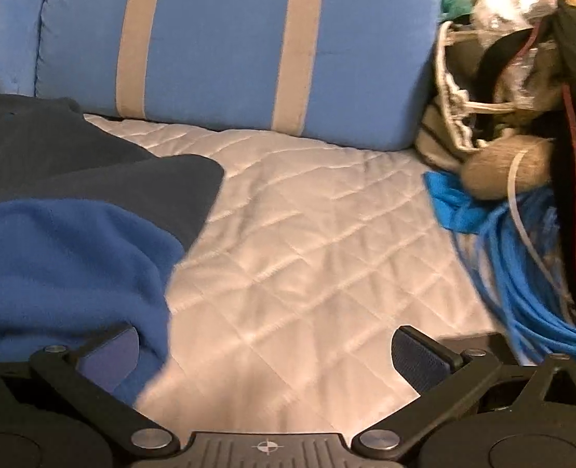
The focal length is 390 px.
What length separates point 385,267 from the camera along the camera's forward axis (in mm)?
321

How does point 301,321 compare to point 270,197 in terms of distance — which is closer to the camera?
point 301,321

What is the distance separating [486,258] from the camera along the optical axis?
34.9 cm

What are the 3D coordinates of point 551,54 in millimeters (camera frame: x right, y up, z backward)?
(332, 222, -362)

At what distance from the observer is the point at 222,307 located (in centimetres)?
25.7

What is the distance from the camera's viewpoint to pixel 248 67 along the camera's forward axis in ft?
1.515

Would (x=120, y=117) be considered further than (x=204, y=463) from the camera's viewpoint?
Yes

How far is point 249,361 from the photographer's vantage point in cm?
22.5

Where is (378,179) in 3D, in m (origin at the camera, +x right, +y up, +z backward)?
(0.108, 0.065, -0.450)

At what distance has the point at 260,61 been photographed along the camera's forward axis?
1.503ft

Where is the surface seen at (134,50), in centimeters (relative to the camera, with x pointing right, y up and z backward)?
(-20.4, 24.8, -44.9)

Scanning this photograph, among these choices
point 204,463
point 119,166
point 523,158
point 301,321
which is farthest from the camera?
point 523,158

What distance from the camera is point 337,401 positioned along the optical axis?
21.0cm

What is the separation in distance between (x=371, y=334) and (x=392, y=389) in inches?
1.79

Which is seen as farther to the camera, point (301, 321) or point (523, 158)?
point (523, 158)

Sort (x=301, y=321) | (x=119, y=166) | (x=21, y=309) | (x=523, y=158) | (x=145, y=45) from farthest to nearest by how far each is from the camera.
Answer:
(x=145, y=45), (x=523, y=158), (x=119, y=166), (x=301, y=321), (x=21, y=309)

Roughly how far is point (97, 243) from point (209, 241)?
0.409 feet

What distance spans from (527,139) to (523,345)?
24.0cm

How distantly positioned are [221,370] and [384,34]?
1.442 feet

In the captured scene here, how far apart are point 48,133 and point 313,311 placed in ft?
1.008

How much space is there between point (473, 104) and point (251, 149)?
0.278 m

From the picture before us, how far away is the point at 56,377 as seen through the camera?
6.9 cm

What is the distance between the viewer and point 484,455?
4.9 cm
